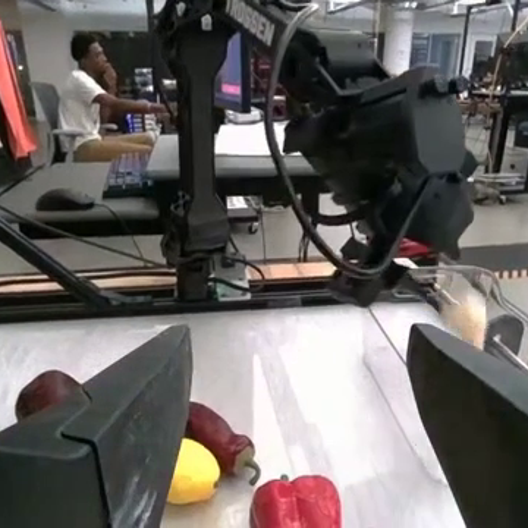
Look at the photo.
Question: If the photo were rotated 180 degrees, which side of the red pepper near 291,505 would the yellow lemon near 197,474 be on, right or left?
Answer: right

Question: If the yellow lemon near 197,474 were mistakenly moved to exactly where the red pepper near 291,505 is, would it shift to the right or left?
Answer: right

